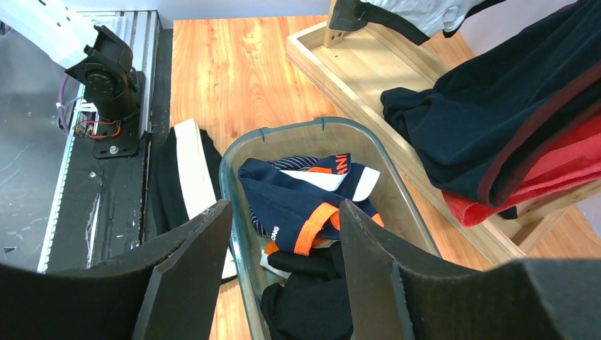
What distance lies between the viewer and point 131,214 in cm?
46.7

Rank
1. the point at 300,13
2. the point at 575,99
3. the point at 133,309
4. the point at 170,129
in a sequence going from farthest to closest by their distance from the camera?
the point at 300,13
the point at 170,129
the point at 575,99
the point at 133,309

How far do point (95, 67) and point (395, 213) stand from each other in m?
0.473

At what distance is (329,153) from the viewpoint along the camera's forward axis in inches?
20.57

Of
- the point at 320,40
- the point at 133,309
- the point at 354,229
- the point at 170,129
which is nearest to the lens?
the point at 133,309

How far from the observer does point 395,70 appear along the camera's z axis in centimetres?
67.3

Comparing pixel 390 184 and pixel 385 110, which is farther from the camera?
pixel 385 110

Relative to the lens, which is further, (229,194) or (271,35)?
(271,35)

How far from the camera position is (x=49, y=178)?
1.573 ft

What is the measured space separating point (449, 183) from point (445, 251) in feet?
0.444

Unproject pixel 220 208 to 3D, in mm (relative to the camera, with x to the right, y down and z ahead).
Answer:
(-32, 17, 129)

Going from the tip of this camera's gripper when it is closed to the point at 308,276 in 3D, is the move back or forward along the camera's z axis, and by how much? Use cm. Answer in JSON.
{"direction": "forward", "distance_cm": 22.0}

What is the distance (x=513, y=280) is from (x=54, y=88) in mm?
743

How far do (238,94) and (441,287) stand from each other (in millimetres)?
602

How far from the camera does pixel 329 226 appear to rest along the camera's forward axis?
379mm

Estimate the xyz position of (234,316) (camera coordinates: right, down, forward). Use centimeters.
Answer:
(-8.5, 19.9, 40.7)

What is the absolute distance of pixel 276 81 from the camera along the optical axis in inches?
24.98

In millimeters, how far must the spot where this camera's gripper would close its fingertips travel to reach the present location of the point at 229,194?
270

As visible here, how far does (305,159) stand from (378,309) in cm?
42.3

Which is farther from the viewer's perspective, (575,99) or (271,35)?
(271,35)

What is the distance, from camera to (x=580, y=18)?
0.411 meters

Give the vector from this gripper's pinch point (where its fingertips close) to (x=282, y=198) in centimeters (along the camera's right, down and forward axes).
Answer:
(-1.3, 1.9, 23.7)

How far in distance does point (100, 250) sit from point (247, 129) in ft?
0.985

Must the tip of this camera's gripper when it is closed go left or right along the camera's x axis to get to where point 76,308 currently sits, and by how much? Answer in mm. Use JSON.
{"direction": "left", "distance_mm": 30}

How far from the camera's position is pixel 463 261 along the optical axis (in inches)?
18.61

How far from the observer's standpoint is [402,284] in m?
0.061

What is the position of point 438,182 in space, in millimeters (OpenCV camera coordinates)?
(200, 20, 432)
